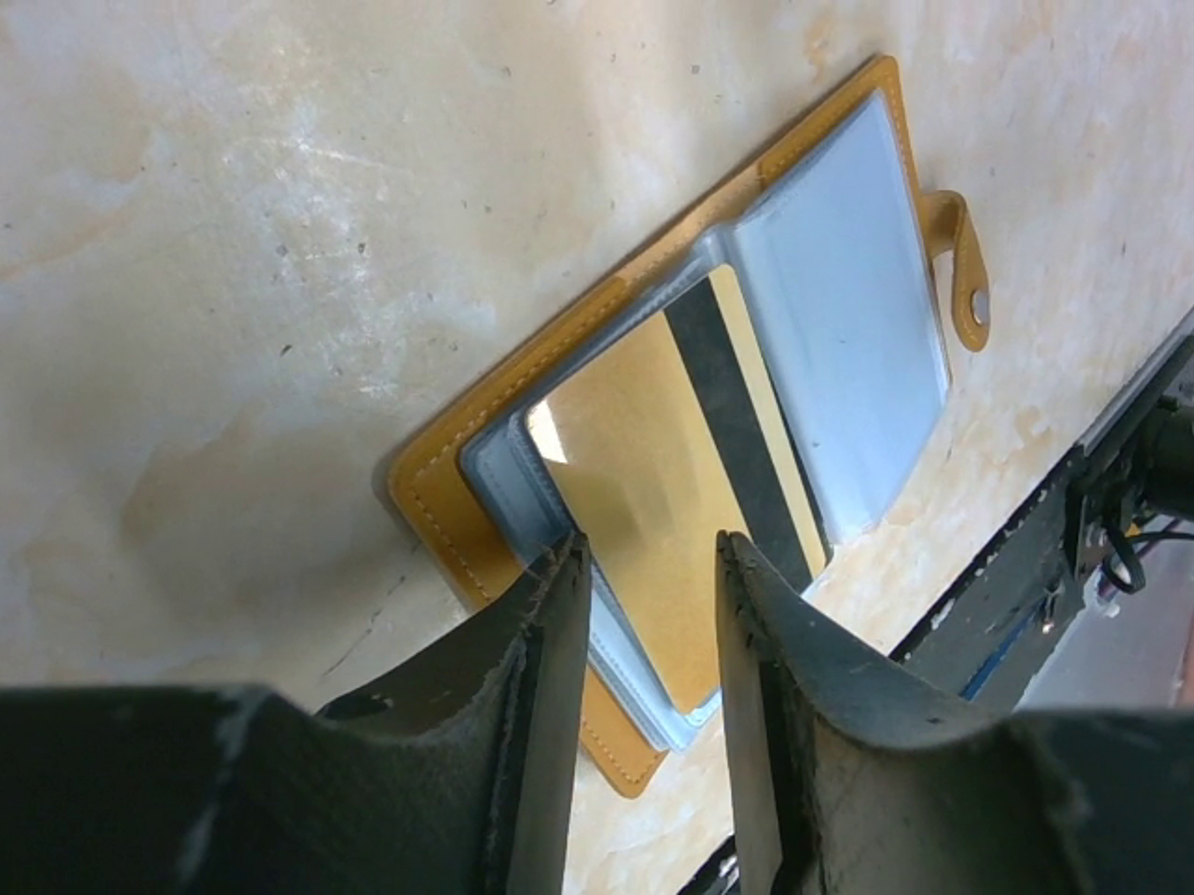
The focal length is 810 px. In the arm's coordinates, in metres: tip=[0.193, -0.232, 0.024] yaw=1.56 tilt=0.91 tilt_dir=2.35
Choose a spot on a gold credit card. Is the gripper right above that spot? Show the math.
Gold credit card: pixel (659, 433)
Going straight down, the gripper lands at: (618, 539)
Gap right in the image ≈ 0.010 m
Gap up in the image ≈ 0.020 m
Image right, in the arm's axes = (cos(yaw), sin(yaw)) = (cos(1.56), sin(1.56)) = (0.011, 1.000)
Image up, in the arm's axes = (-sin(yaw), cos(yaw)) = (-1.000, 0.011)
Move = gap right × image right + gap up × image up = 0.010 × (0.011, 1.000) + 0.020 × (-1.000, 0.011) = (-0.020, 0.010) m
New position = tip + move = (0.193, -0.232) + (-0.020, 0.010) = (0.173, -0.222) m
Length of the move = √((-0.020)² + 0.010²) = 0.022 m
Lined up (within 0.02 m)? 0.022 ≥ 0.02, so no
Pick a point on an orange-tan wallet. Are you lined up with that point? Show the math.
Orange-tan wallet: pixel (450, 521)
Going straight down, the gripper lands at: (618, 539)
Gap right in the image ≈ -0.031 m
Gap up in the image ≈ 0.010 m
Image right, in the arm's axes = (cos(yaw), sin(yaw)) = (cos(1.56), sin(1.56)) = (0.011, 1.000)
Image up, in the arm's axes = (-sin(yaw), cos(yaw)) = (-1.000, 0.011)
Move = gap right × image right + gap up × image up = -0.031 × (0.011, 1.000) + 0.010 × (-1.000, 0.011) = (-0.010, -0.031) m
New position = tip + move = (0.193, -0.232) + (-0.010, -0.031) = (0.183, -0.263) m
Length of the move = √((-0.010)² + (-0.031)²) = 0.033 m
Lined up (within 0.02 m)? 0.033 ≥ 0.02, so no
